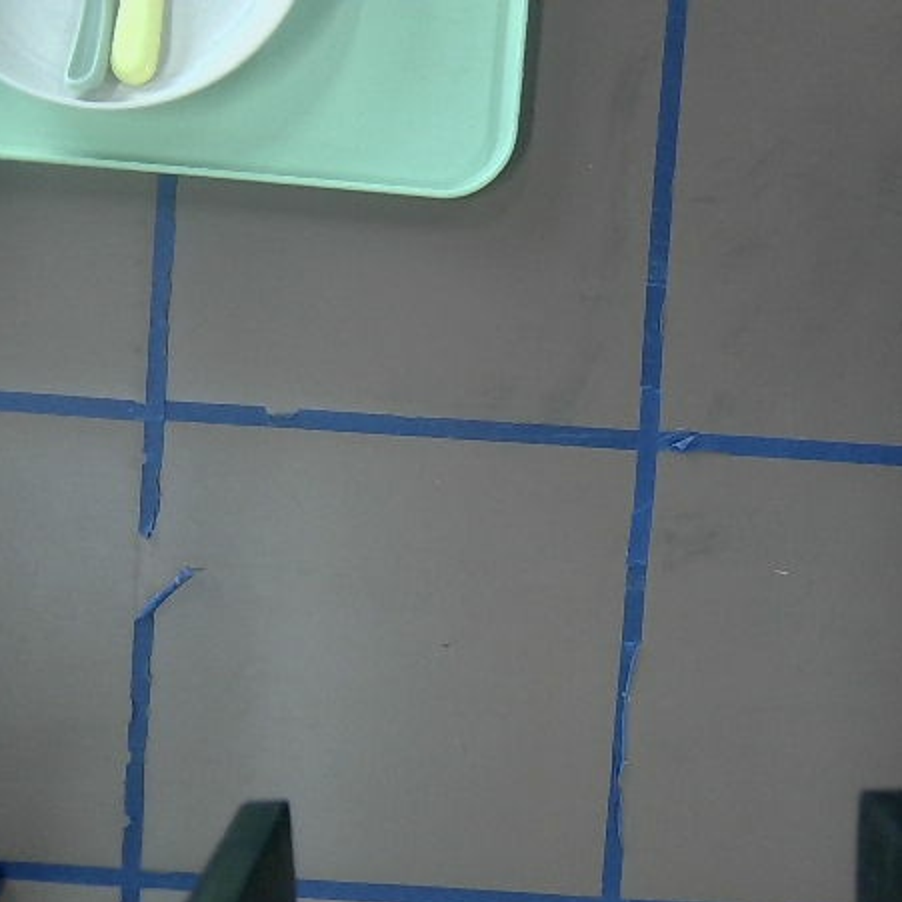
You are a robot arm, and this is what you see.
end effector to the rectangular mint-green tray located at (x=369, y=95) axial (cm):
31
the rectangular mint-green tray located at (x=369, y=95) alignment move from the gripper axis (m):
left by 0.08, then up by 0.21
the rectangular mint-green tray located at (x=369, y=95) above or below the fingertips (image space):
above
